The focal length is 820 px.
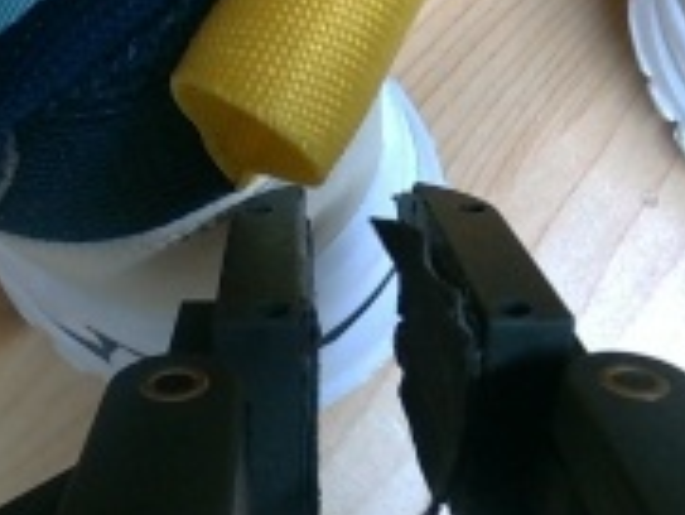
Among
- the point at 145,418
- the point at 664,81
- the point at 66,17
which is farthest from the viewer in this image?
the point at 664,81

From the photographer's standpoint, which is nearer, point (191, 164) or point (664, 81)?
point (191, 164)

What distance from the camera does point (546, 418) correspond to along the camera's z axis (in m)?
0.087

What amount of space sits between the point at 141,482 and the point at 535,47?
16.3 cm

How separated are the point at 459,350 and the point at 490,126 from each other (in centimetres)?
11.5

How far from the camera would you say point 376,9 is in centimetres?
9.8

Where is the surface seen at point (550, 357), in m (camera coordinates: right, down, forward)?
(0.021, 0.010, 0.085)

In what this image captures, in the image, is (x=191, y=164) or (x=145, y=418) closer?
(x=145, y=418)

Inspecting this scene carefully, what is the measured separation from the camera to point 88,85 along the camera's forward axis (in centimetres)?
10.2

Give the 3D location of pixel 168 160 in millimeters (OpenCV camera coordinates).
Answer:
(-22, -12, 105)

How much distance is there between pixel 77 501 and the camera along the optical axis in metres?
0.061

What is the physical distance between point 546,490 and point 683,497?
26 millimetres

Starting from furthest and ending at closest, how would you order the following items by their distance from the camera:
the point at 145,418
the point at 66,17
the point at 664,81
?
the point at 664,81 → the point at 66,17 → the point at 145,418

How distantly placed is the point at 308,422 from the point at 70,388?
10.2 cm

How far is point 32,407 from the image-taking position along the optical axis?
0.171 metres

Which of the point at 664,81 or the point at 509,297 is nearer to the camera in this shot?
the point at 509,297

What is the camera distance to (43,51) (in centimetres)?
9.8

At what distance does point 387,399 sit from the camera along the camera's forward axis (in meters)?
0.182

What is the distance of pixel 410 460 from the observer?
0.592ft

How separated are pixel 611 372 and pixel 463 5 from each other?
0.137 metres

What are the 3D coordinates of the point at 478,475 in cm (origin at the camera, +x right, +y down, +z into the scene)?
(1.5, 2.4, 9.0)

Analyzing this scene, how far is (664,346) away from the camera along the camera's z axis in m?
0.192
